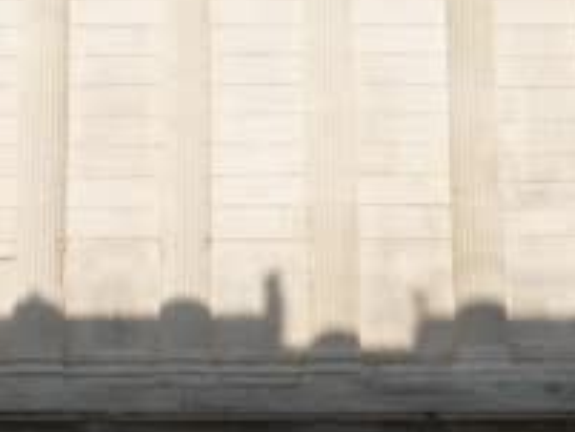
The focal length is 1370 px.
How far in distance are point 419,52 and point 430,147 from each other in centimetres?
155

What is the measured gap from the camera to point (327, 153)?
68.4 ft

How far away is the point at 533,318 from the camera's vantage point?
824 inches

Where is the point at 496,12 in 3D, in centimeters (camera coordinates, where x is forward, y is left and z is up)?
(2191, -334, 325)

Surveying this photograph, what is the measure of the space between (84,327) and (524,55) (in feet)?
26.6

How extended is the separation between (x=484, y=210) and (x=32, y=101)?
279 inches

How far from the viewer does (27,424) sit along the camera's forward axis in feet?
64.0

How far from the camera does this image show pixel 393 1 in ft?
71.7

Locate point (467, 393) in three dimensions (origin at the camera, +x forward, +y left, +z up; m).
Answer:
(20.09, -2.59, -2.55)

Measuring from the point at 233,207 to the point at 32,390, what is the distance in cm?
406

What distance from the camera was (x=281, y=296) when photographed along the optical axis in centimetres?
2072

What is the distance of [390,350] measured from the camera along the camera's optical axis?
20603 mm

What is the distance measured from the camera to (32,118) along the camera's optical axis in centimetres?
2077

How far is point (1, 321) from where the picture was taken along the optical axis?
67.0ft

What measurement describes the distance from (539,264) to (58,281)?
24.0 ft

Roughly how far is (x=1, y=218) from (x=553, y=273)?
8472 millimetres

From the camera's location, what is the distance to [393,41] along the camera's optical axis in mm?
21698

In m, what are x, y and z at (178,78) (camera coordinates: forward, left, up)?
(21.00, 1.68, 2.12)
